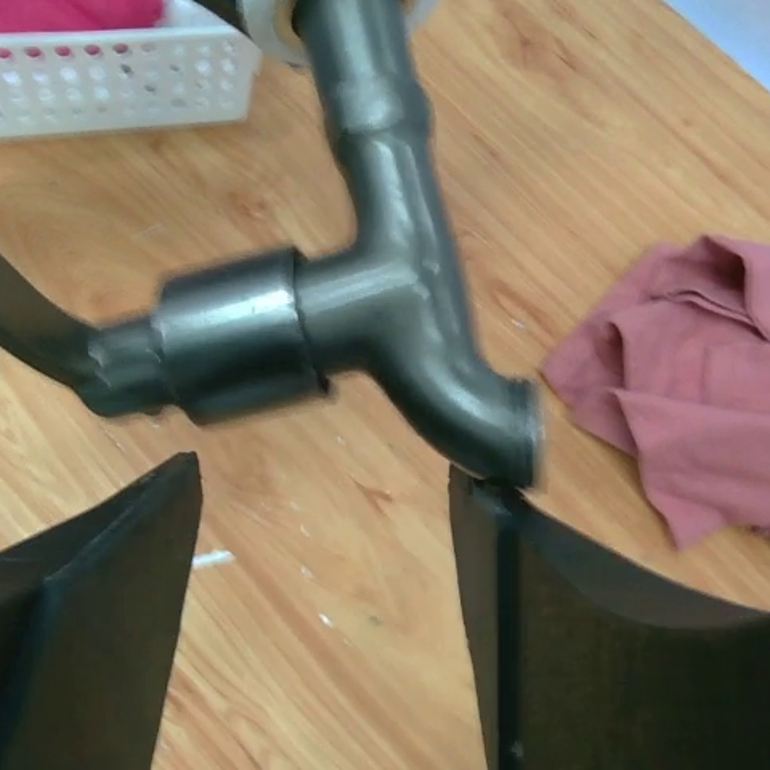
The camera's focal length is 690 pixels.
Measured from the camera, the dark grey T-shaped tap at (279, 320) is 11.0 cm away.
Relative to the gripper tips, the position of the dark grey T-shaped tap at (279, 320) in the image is higher.
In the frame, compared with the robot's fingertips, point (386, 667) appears lower.
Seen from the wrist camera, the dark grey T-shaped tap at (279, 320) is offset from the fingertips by 0.6 cm to the left.
